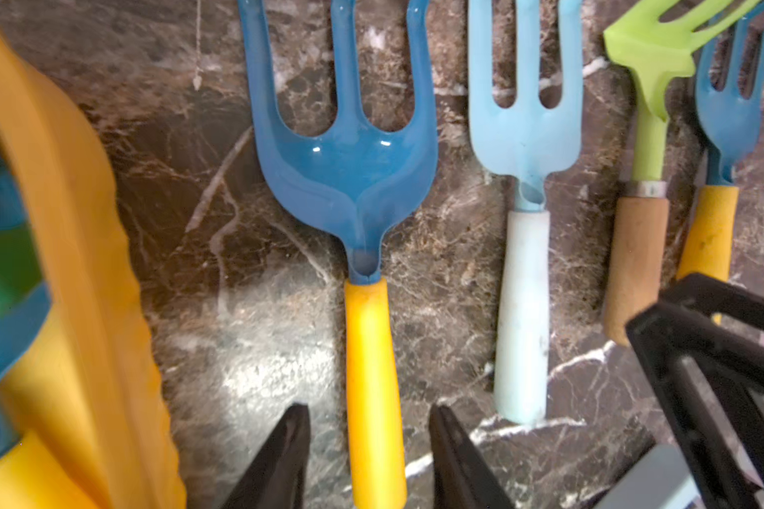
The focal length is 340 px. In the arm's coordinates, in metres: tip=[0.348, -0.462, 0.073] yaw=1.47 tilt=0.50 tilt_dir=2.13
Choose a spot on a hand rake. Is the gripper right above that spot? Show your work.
Hand rake: at (361, 179)
Where the gripper would land: (318, 338)
Offset right in the image ≈ 0.016 m
Offset up in the image ≈ 0.063 m
Image right, in the arm's axes = (cos(yaw), sin(yaw)) = (cos(1.47), sin(1.47)) = (0.101, 0.995)
Image up, in the arm's axes = (-sin(yaw), cos(yaw)) = (-0.995, 0.101)
Move = offset right × image right + offset up × image up = 0.016 × (0.101, 0.995) + 0.063 × (-0.995, 0.101) = (-0.061, 0.022) m
New position = tip + move = (0.348, -0.462) + (-0.061, 0.022) = (0.287, -0.440) m
Length of the move = √((-0.061)² + 0.022²) = 0.065 m
Lined up (within 0.02 m)? 0.065 ≥ 0.02, so no
